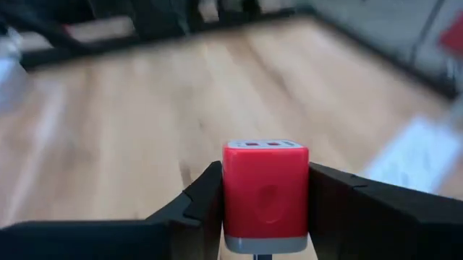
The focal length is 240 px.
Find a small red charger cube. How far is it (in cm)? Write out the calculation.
Location: (265, 189)
Opposite edges: (224, 197), (307, 197)
Size in the image = 307 - 224 = 83 px
Real size: about 3.0 cm
Distance from the camera = focal length * real size / size in the image = 240 * 3.0 / 83 = 8.7 cm
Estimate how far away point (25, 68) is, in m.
0.442
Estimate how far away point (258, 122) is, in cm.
31.0
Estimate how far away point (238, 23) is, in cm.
52.2
